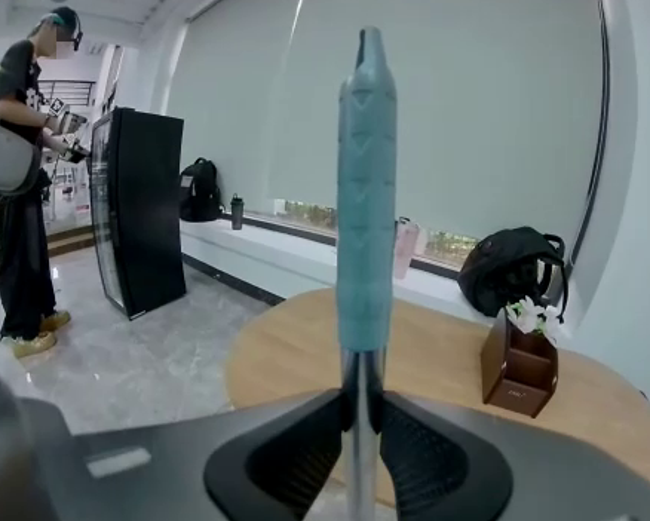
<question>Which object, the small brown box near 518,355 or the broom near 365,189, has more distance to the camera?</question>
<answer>the small brown box</answer>
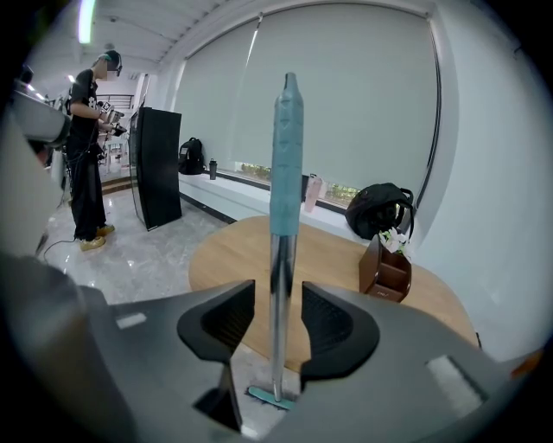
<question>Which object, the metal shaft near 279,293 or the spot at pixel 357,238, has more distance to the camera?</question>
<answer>the spot at pixel 357,238</answer>
